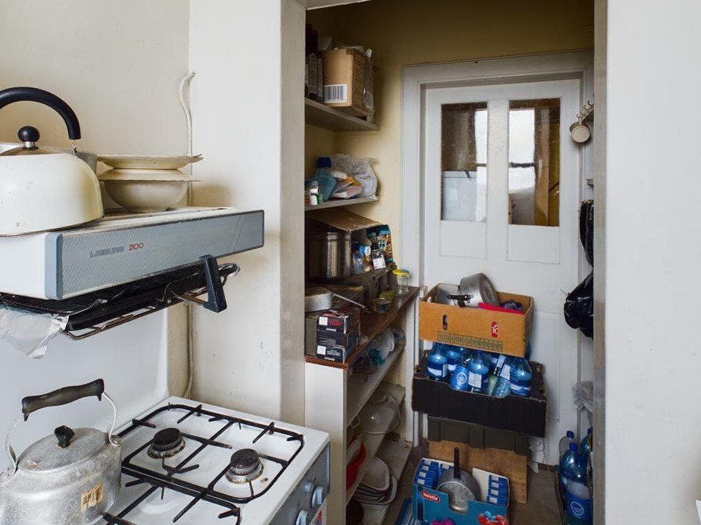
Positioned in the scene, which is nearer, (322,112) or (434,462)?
(322,112)

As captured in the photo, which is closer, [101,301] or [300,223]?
[101,301]

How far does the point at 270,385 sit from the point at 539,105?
6.10 ft

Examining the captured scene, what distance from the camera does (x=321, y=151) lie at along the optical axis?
2310 millimetres

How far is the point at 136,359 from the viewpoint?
1.23m

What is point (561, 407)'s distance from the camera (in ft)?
7.61

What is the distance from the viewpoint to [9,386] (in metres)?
0.92

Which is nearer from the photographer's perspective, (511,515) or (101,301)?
(101,301)

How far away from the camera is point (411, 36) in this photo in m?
2.37

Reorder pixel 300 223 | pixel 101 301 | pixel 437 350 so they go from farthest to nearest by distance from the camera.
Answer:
1. pixel 437 350
2. pixel 300 223
3. pixel 101 301

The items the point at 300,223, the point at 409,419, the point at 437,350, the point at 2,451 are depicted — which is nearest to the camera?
the point at 2,451

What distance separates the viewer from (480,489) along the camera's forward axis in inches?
81.5

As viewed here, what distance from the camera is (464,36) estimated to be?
2.27 meters

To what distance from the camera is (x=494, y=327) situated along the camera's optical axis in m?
1.94

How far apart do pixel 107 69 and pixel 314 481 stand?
1.13 meters

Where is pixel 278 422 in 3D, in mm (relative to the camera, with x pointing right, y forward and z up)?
(-192, 1231, -431)

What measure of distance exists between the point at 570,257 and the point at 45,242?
7.21 ft

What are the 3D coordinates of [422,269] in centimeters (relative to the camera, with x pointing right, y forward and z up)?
(39, 248, -4)

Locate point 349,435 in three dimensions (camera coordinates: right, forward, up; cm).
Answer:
(0, 187, -71)

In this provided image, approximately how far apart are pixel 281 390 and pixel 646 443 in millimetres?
928

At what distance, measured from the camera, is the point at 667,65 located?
3.12 ft

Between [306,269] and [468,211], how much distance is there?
947mm

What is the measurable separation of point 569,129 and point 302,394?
5.77 ft
